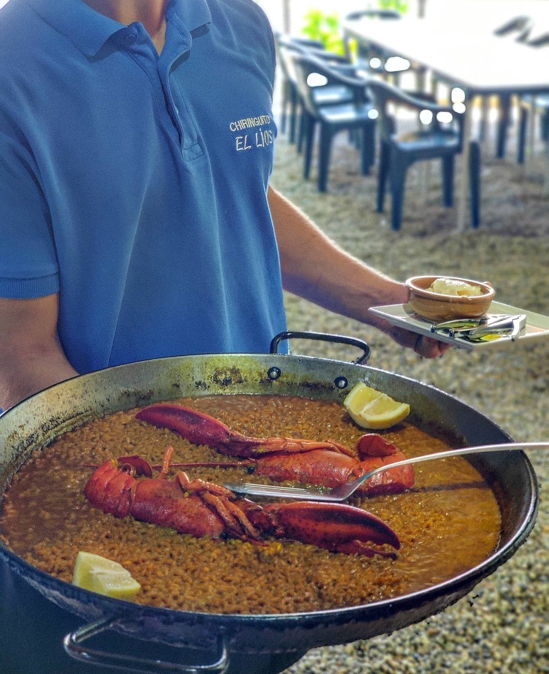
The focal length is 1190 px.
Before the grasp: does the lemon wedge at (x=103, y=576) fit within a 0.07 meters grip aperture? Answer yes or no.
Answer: yes
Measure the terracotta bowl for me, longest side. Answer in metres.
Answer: roughly 0.10 meters
